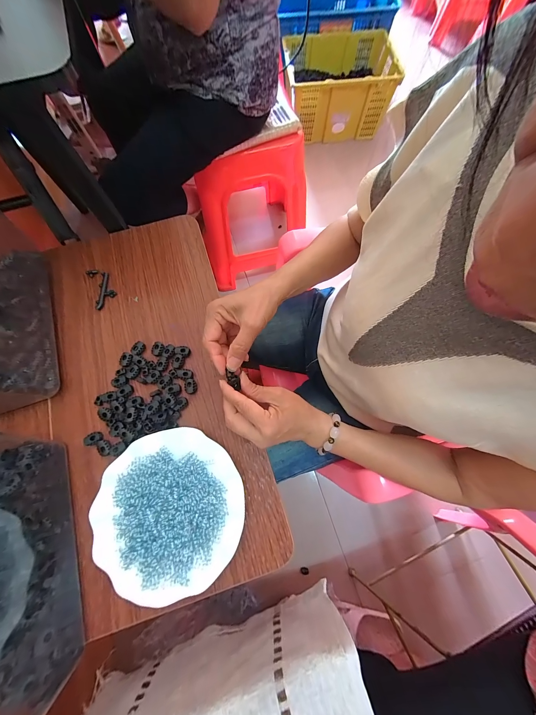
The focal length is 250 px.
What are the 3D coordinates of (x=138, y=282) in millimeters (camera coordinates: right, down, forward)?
(-220, -127, 430)

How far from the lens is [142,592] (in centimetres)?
28.7

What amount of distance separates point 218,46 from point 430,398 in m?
0.628

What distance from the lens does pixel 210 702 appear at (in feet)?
0.987

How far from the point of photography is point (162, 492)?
0.316 metres

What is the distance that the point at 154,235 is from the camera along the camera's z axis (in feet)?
1.507

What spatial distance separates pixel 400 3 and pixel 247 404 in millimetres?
1745

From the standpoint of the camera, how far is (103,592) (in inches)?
12.35

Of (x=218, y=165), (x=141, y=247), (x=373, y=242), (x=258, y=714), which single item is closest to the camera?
(x=373, y=242)

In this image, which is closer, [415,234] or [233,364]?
[415,234]

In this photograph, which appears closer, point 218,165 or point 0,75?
point 0,75

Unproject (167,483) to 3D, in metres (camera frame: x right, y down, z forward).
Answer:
(-0.127, 0.160, 0.320)

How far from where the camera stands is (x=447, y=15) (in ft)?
4.020

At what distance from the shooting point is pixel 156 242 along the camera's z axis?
0.457 metres

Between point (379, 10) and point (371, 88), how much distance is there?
362mm

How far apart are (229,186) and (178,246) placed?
332mm

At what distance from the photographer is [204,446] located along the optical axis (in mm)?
338

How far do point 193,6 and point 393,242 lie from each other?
482 millimetres

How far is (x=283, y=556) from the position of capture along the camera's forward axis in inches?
12.42

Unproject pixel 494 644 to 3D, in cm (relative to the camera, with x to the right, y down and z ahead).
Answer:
(37.6, 47.7, 41.8)

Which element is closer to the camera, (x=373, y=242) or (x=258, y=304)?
(x=373, y=242)

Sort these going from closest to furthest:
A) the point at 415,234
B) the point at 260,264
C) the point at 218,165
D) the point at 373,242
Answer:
the point at 415,234
the point at 373,242
the point at 218,165
the point at 260,264

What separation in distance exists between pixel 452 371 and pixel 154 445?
1.154 ft
